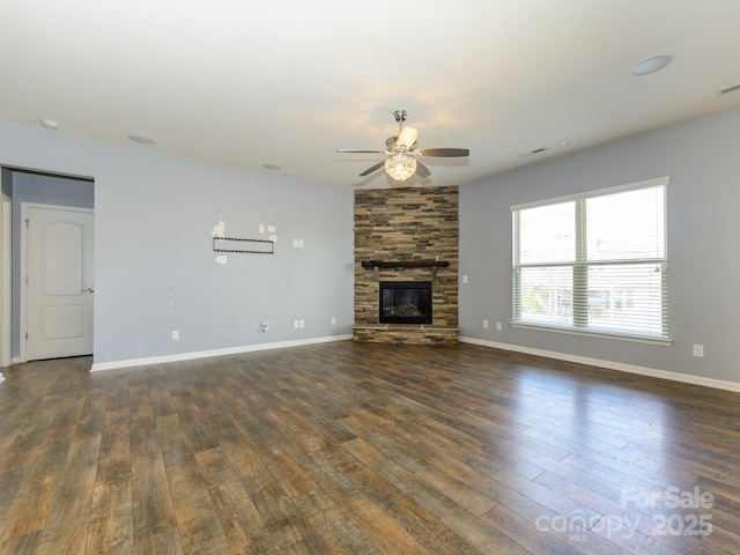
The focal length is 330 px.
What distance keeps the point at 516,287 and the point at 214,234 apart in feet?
15.3

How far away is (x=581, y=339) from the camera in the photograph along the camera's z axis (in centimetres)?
442

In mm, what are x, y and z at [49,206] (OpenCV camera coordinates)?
(-4510, -1000, 4668)

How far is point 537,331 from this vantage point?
16.1ft

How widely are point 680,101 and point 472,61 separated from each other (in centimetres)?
224

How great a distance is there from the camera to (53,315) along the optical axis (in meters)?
4.71

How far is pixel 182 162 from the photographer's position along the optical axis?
4637mm

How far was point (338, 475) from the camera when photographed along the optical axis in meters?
1.89

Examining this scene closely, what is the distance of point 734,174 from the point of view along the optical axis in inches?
131

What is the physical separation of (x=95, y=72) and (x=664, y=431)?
522 centimetres

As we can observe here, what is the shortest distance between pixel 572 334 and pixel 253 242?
190 inches

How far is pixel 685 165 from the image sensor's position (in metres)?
3.60

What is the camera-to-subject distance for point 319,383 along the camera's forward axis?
11.7 ft

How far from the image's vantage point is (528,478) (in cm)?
186

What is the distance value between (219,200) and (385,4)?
148 inches

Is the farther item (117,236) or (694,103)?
(117,236)

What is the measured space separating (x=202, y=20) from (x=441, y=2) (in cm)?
154

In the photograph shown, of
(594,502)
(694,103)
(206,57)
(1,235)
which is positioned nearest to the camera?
(594,502)

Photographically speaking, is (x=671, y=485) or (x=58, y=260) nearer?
(x=671, y=485)

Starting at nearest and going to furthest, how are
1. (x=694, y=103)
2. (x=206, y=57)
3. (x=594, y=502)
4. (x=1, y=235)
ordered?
(x=594, y=502) → (x=206, y=57) → (x=694, y=103) → (x=1, y=235)

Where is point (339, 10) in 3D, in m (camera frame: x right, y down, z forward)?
(-0.19, -1.68, 2.10)

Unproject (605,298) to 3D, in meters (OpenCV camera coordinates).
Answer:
(3.01, 0.27, 4.25)

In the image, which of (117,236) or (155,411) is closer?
(155,411)
